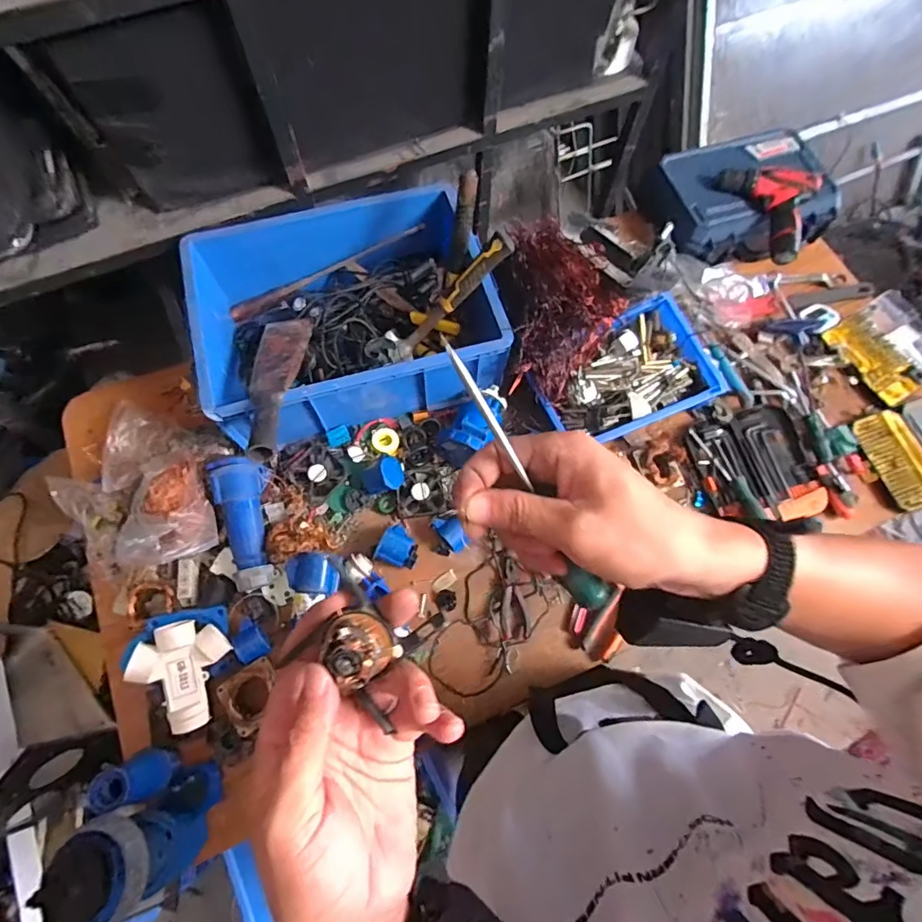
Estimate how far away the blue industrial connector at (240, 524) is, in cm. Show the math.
Edges: (233, 457), (253, 592)
Physical size: about 21.4 cm
Size in pixels = sqrt((253 - 233)^2 + (592 - 457)^2) = 136 px
Focal length: about 500 px
Depth = focal length * physical size / size in pixels = 500 * 21.4 / 136 = 78.7 cm
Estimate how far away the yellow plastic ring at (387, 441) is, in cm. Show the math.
Edges: (370, 441), (400, 441)
Physical size: about 5.2 cm
Size in pixels = 400 - 370 = 30 px
Depth = focal length * physical size / size in pixels = 500 * 5.2 / 30 = 86.7 cm
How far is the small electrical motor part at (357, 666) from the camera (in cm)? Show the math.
Edges: (327, 627), (394, 731)
Physical size: about 5.6 cm
Size in pixels = sqrt((394 - 327)^2 + (731 - 627)^2) = 124 px
Depth = focal length * physical size / size in pixels = 500 * 5.6 / 124 = 22.6 cm
